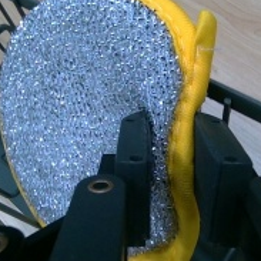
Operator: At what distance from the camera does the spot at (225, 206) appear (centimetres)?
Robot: It's roughly 7.6 cm from the lens.
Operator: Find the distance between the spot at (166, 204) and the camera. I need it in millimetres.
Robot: I'd say 95 mm.
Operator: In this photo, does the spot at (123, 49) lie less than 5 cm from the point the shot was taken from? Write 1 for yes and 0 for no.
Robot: 0
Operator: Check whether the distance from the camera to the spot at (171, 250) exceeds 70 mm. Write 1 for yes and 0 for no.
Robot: 1
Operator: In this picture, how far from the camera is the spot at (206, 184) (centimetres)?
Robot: Around 8.2 cm.
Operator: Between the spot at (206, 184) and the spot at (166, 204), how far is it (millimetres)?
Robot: approx 18 mm
